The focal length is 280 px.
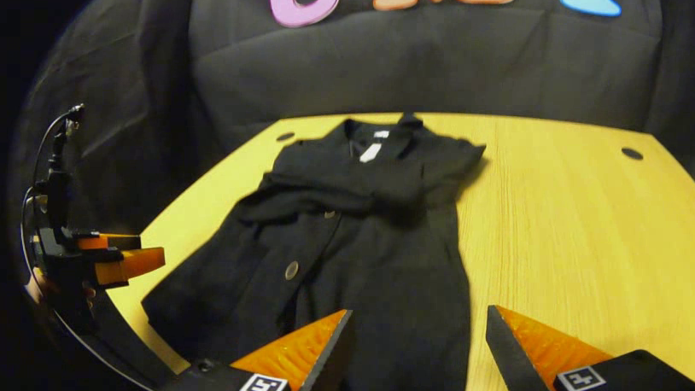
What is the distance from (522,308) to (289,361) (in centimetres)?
21.7

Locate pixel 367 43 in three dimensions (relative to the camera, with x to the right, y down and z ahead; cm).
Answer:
(3.0, -48.9, 68.9)

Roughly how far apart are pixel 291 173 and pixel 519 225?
31.4 centimetres

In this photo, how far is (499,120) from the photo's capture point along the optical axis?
604 mm

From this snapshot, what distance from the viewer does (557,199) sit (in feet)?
1.069

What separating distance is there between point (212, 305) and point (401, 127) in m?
0.507

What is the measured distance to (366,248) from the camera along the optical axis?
11.54 inches

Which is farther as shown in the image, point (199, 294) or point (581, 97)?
point (581, 97)

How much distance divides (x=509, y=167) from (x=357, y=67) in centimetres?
56.0

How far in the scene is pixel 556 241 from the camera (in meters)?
0.259

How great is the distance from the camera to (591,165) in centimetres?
37.4

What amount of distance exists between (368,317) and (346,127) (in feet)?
1.723

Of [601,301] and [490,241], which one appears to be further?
[490,241]

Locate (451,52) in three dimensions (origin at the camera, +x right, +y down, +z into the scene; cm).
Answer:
(24.3, -43.4, 61.3)

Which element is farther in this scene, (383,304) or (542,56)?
(542,56)

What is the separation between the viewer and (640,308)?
0.140 metres

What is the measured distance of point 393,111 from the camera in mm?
799

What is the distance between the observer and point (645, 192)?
27.5cm

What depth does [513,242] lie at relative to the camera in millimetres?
277

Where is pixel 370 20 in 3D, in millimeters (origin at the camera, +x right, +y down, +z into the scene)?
(27, -551, 640)

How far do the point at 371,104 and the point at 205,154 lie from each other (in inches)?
32.97

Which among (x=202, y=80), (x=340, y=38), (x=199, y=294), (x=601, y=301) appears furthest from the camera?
(x=202, y=80)

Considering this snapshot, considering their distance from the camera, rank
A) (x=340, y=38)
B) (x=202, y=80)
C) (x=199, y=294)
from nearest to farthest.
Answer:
1. (x=199, y=294)
2. (x=340, y=38)
3. (x=202, y=80)
